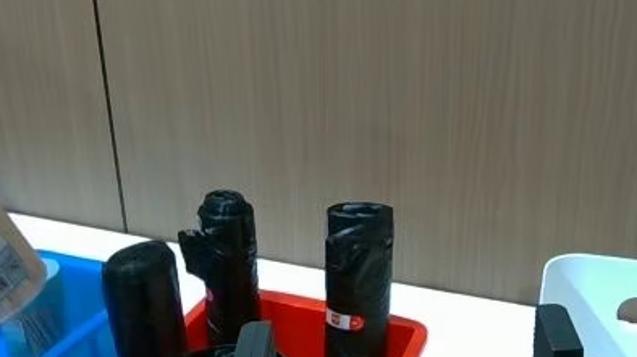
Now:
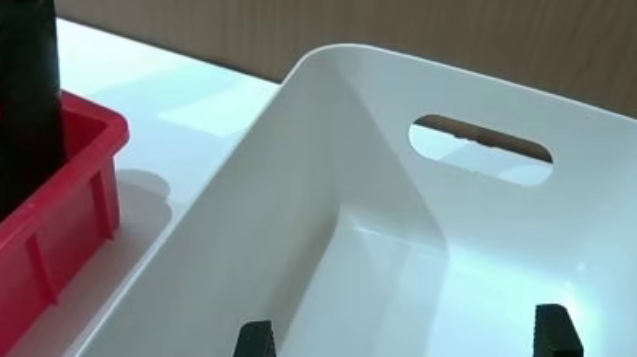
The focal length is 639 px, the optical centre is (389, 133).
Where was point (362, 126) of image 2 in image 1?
[582, 313]
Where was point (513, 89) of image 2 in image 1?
out of view
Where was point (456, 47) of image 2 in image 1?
[621, 251]
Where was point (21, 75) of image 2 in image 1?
[377, 296]
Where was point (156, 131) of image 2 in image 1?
hidden
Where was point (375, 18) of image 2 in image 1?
[556, 238]
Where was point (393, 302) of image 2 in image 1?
out of view
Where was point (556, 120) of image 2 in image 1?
out of view
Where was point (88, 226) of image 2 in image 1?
out of view
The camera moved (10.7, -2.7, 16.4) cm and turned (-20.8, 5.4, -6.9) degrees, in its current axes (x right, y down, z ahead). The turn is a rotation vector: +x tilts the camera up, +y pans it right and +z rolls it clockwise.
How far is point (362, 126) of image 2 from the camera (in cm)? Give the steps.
In image 1: (582, 313)
Lens distortion: small
With the camera's turn undone = (582, 313) rotated by (20.8, -5.4, 6.9) degrees = (504, 92)
Disparity in x = 504 - 362 = 142 px
Pixels from centre = 504 - 389 = 115 px
Depth = (focal length × move right - pixels from centre × move ahead) / disparity = (639 × 10.7 - 115 × 16.4) / 142 = (6837.3 - 1886) / 142 = 4951.3 / 142 = 34.9 cm
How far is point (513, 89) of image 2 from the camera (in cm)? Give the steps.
In image 1: out of view, so can't triangulate
Depth by eye ≈ 31.6 cm
